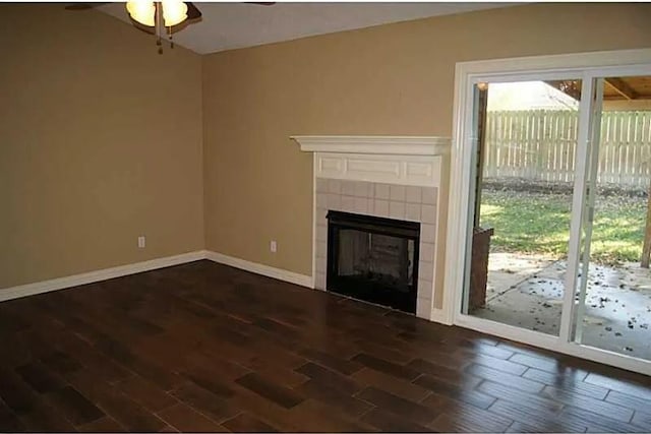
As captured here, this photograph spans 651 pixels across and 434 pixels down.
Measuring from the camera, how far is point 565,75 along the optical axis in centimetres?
350

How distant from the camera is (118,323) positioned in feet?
13.3

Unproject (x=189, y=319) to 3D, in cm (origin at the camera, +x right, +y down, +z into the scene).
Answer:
(-110, 83, 418)

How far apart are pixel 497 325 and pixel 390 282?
3.36ft

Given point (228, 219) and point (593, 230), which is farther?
point (228, 219)

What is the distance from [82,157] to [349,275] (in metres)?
2.82

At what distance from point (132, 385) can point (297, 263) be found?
2.41 m

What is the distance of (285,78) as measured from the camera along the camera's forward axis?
5.11m

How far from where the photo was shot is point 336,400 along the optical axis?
2918 millimetres

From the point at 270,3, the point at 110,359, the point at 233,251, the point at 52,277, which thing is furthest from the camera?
the point at 233,251

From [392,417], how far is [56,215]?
3.77m

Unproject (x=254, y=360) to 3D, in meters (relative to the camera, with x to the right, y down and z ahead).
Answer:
(-0.47, 0.95, 3.43)

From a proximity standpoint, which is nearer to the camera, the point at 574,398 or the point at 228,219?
the point at 574,398

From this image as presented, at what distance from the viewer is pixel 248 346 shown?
366 cm

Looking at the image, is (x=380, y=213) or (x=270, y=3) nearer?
(x=270, y=3)

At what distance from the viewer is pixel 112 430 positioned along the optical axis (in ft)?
8.54

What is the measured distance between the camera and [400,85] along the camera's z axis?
4254 mm

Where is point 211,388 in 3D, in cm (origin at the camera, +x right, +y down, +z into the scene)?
(-67, 101, 304)

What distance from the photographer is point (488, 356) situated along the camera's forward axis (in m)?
3.55

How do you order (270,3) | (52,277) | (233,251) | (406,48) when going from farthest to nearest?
(233,251) → (52,277) → (406,48) → (270,3)

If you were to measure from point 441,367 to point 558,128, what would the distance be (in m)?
1.85

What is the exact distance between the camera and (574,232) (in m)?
3.56

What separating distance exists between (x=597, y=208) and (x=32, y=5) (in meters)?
4.90
